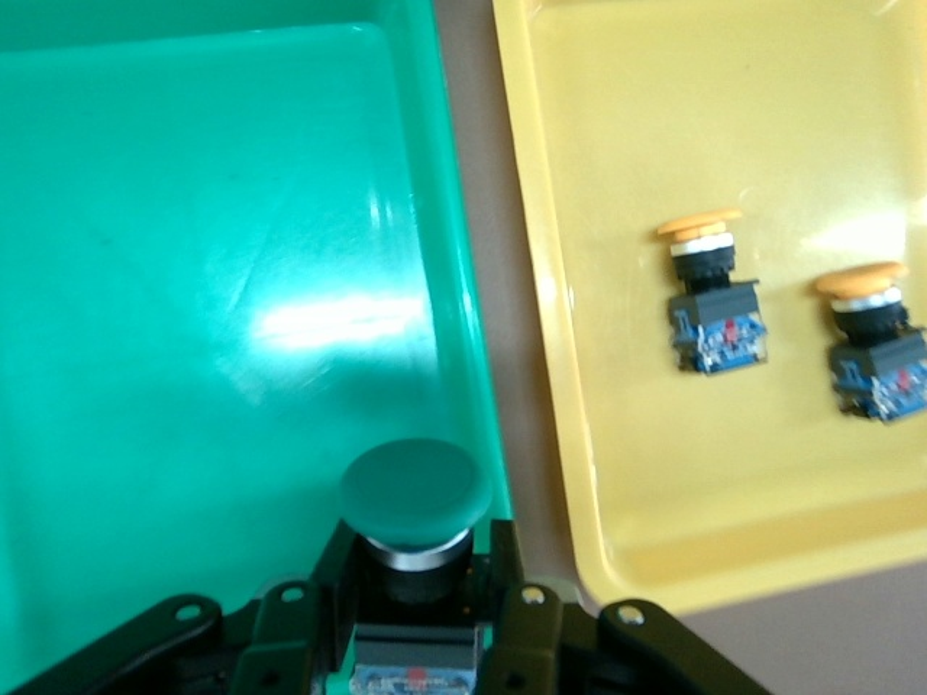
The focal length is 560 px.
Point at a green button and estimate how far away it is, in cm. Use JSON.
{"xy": [413, 493], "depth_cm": 13.8}
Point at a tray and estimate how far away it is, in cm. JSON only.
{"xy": [722, 488], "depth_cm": 30.1}
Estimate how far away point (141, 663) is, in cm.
9.6
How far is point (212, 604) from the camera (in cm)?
11.3
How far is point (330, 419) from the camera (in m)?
0.274
